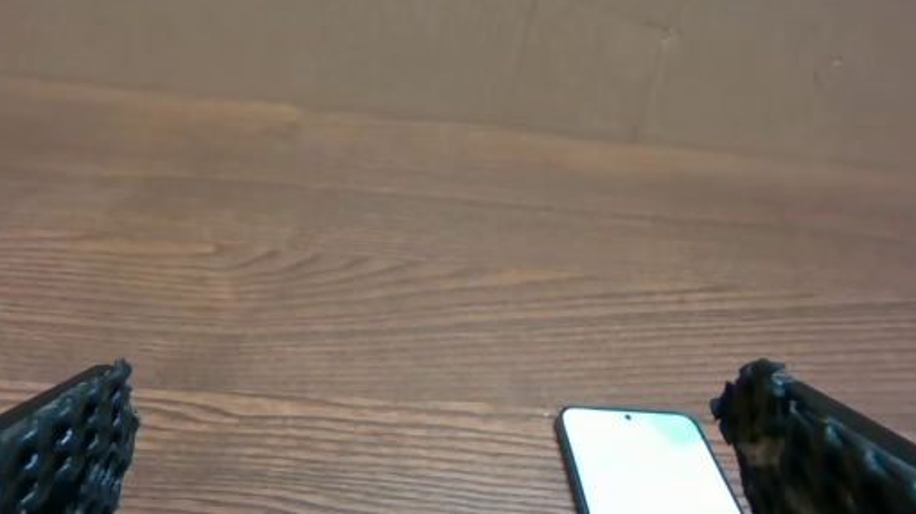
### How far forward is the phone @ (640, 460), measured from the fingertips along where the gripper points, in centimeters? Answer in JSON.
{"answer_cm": 12.6}

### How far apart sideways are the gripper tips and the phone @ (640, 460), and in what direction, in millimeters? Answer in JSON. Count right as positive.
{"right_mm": 111}

